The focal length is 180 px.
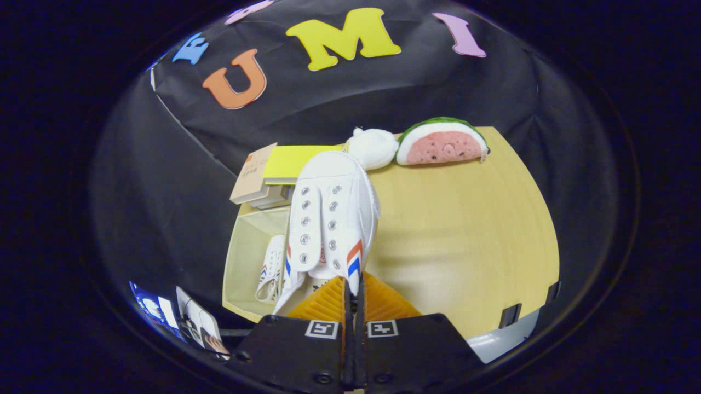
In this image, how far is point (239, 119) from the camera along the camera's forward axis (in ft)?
1.835

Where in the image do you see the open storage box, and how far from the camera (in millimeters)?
(246, 257), 393 millimeters

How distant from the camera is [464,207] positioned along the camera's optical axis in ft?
1.326

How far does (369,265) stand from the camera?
389 millimetres

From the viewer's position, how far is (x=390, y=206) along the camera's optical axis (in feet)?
1.564

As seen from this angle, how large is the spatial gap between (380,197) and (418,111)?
442 mm

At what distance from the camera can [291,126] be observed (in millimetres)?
635

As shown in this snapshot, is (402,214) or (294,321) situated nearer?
(294,321)

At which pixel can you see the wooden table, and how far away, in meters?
(465, 230), 0.367 meters

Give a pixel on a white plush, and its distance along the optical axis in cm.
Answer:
[373,146], 48.4 cm

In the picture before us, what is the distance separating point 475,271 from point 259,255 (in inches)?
22.36

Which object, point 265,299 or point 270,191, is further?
point 270,191

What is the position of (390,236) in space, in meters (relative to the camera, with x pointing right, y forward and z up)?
(0.085, 0.423, -0.098)

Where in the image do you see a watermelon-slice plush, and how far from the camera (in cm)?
(441, 143), 41.7 cm

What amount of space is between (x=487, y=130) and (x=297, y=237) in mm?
836

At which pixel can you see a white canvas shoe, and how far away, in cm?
(328,219), 14.2 cm

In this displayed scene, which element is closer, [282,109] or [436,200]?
[436,200]

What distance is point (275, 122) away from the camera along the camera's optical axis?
609 millimetres

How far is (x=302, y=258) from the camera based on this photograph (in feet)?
0.433

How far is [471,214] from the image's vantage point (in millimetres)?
383

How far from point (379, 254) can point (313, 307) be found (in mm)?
331

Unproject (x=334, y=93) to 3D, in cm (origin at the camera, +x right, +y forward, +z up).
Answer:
(-7.5, 52.1, 44.7)
